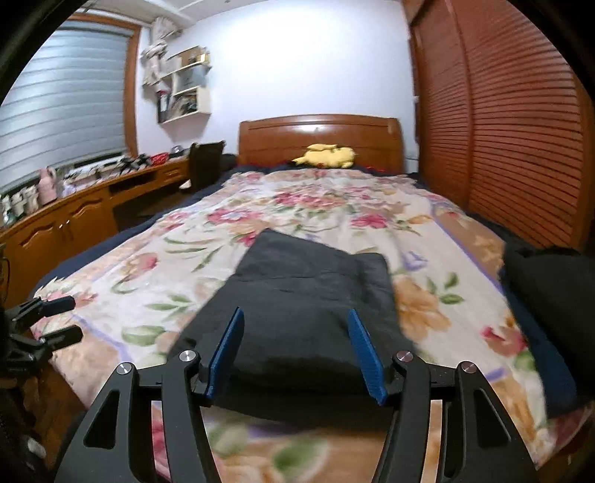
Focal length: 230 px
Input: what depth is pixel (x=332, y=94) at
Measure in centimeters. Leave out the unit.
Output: 156.7
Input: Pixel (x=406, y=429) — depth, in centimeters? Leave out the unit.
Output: 4.1
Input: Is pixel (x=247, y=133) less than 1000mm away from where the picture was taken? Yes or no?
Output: No
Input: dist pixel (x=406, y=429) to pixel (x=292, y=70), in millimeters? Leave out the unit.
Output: 2172
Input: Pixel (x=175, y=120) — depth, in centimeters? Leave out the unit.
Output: 172.7
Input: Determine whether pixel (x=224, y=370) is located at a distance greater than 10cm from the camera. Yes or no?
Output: No
